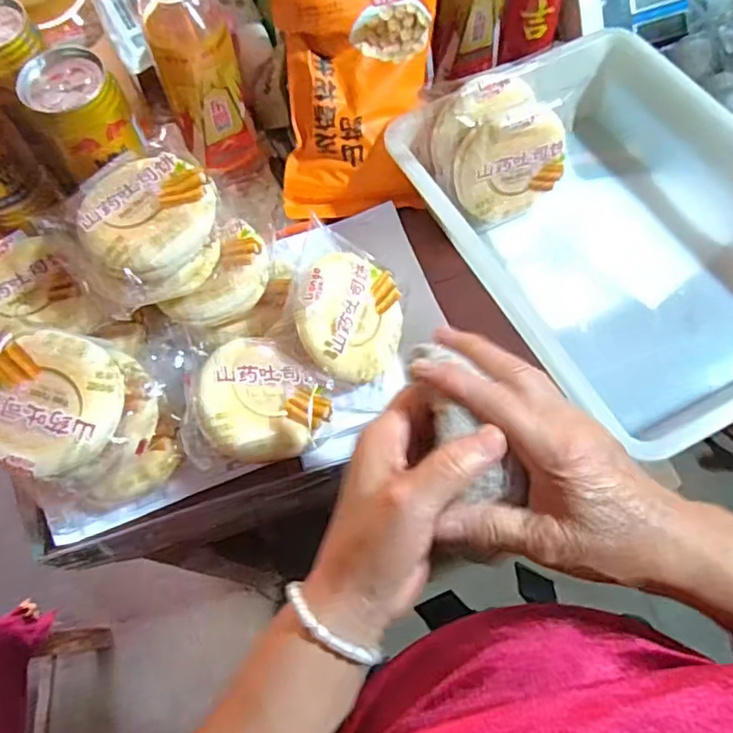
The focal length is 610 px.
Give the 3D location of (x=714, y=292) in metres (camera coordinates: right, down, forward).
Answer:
(0.276, -0.060, 0.489)

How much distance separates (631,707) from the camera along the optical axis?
0.719 ft

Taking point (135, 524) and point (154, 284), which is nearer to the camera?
point (154, 284)

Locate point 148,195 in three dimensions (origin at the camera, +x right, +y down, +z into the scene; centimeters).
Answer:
(-15.2, -12.0, 41.4)

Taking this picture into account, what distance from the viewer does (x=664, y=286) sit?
1.630 feet

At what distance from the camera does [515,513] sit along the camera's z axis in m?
0.292

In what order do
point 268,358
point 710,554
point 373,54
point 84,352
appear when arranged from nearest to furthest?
point 710,554, point 84,352, point 268,358, point 373,54

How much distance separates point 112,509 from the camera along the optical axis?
0.458m

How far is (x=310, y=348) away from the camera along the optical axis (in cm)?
44.3

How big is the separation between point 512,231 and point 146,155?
1.014ft

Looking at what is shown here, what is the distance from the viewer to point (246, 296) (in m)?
0.460

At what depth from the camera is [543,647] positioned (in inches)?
11.38

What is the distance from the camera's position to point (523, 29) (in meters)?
0.585

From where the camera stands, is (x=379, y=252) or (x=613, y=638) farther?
(x=379, y=252)

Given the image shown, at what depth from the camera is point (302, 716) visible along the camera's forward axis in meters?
0.280

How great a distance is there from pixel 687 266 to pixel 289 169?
34.6 centimetres

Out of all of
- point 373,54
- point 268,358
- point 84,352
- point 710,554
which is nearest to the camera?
point 710,554

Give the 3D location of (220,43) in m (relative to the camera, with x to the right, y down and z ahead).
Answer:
(-0.120, -0.265, 0.483)

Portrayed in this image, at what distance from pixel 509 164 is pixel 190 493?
1.179ft

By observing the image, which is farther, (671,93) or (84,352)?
(671,93)

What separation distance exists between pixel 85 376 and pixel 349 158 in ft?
0.920

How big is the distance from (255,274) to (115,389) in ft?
0.439

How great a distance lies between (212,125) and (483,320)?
0.298 m
